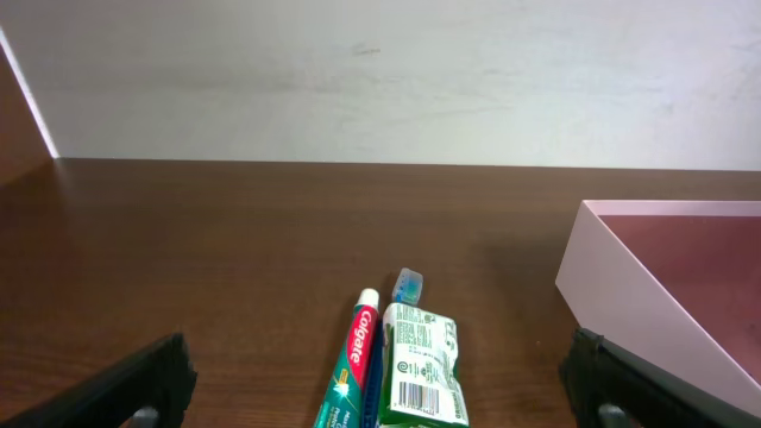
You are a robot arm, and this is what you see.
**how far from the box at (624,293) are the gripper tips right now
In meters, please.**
0.247 m

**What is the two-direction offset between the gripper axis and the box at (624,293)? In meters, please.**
right by 0.172 m; down by 0.097 m

